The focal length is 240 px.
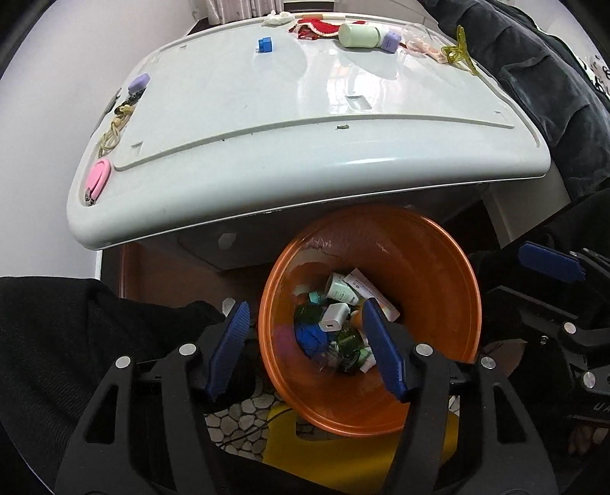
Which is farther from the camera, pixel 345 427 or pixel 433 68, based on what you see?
pixel 433 68

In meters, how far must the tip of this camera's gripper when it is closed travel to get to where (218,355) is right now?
0.065

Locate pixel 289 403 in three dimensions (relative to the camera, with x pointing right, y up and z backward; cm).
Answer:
(-1.5, -13.9, -17.5)

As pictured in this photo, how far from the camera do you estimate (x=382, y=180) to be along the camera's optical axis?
0.532 feet

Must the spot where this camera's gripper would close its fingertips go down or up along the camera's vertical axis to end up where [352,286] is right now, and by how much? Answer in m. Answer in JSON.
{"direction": "down", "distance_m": 0.032}

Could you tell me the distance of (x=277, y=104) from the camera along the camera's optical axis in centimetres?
18.6

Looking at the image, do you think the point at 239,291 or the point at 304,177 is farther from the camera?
the point at 239,291

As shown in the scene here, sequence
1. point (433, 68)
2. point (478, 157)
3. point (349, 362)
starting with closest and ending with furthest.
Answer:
point (478, 157)
point (433, 68)
point (349, 362)

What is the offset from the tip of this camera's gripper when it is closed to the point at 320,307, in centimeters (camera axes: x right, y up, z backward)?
(2.4, -7.1, -26.9)

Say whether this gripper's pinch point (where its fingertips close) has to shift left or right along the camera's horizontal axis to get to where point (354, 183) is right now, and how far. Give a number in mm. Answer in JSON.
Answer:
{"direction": "right", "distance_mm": 35}

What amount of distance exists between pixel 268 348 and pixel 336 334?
21.3 cm

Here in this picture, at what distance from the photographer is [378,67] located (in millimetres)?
220

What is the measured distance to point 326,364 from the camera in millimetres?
377

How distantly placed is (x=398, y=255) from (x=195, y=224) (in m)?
0.264

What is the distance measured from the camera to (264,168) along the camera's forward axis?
0.159 m

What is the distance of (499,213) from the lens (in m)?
0.386

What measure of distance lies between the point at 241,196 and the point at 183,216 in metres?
0.047

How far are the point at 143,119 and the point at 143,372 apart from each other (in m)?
0.264

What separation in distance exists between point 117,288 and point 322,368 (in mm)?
537

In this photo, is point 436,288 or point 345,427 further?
point 436,288

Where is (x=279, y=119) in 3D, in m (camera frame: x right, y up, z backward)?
(-0.023, 0.109, -0.178)

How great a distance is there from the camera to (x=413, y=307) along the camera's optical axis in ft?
1.106

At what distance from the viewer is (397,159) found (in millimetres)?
162

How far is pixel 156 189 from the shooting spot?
15.4 centimetres

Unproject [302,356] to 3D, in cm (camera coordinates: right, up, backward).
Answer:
(-0.7, -18.1, -35.6)

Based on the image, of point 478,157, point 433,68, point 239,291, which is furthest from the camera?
point 239,291

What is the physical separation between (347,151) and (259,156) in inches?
2.59
